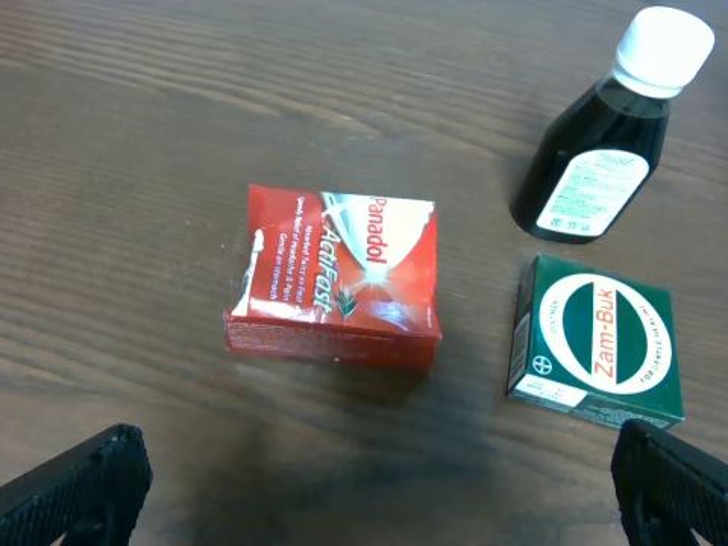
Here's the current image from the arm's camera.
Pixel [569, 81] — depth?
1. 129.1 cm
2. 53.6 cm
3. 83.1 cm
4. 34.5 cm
4
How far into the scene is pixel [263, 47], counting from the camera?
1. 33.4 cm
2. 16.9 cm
1
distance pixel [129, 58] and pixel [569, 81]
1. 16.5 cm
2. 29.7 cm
2
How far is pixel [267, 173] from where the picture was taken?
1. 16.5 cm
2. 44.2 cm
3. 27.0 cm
3
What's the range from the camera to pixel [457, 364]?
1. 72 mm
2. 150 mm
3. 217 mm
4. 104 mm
3
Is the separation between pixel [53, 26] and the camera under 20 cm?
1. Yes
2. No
2
